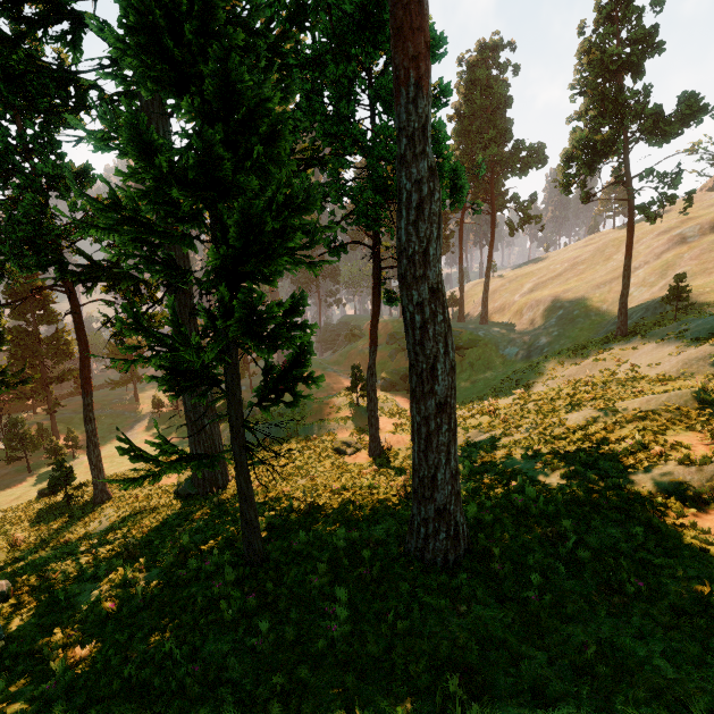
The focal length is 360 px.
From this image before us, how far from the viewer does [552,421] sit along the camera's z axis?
1430 cm

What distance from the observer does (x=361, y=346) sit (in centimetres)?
5843

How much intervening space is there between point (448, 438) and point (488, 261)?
50.5m

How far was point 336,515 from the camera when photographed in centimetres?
1063

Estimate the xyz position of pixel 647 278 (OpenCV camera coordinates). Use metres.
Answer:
(31.86, -8.56, 39.57)

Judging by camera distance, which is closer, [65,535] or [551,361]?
[65,535]

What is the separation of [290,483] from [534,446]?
12548mm

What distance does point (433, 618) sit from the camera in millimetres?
5996

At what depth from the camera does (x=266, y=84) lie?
6.92m

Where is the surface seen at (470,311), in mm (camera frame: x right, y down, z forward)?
(21211, -8439, 67534)

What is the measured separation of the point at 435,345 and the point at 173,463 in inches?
211

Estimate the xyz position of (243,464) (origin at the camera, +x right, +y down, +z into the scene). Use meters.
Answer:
(-2.63, 2.51, 8.47)

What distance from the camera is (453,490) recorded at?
718cm

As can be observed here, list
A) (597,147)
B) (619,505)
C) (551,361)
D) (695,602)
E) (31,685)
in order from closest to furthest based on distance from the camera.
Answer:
(695,602) < (31,685) < (619,505) < (597,147) < (551,361)

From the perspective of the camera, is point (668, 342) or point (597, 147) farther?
point (597, 147)

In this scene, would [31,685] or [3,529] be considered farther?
[3,529]

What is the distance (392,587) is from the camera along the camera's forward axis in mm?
6973

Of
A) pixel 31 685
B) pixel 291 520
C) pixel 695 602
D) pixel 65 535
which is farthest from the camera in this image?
pixel 65 535

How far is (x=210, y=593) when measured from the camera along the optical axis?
8072 mm

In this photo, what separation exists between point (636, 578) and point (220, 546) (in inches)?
390

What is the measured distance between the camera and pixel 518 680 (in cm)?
462

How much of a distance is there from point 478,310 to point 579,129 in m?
42.2

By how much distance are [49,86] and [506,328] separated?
4882 cm
